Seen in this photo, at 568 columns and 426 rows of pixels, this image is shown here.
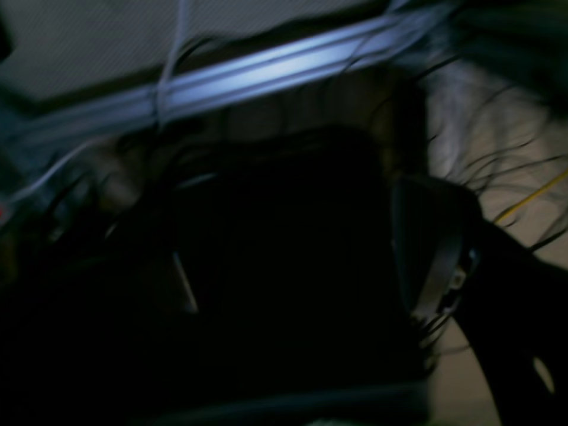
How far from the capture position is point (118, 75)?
1.805 ft

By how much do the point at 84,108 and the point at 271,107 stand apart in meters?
0.314

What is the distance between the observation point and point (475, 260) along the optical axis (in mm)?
70

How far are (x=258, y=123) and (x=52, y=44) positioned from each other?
0.332 metres

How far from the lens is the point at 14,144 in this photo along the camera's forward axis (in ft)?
2.009

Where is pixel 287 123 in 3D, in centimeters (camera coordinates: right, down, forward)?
(0.8, -16.6, 60.1)

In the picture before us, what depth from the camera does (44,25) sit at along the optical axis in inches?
20.45

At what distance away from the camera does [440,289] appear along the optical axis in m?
0.076

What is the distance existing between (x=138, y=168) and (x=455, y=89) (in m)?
0.605

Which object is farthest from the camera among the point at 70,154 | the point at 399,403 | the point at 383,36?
the point at 70,154

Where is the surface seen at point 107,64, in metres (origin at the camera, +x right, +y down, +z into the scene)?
(-0.277, -0.235, 0.543)

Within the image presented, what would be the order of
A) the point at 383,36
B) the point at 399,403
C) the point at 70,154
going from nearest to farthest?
the point at 399,403 → the point at 383,36 → the point at 70,154

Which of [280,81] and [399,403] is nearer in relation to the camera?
[399,403]

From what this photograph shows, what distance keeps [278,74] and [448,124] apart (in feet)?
0.922

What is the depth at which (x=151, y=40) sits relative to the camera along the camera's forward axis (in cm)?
51.2

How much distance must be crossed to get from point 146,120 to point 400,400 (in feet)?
1.814

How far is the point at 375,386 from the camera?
259 mm

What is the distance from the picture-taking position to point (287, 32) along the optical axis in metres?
0.473

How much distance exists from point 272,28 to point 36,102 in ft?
1.391

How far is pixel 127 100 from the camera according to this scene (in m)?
0.562

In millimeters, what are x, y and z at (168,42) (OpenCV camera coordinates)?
(-172, -258, 510)

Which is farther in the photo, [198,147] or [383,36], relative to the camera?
[198,147]

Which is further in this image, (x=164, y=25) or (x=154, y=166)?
(x=154, y=166)
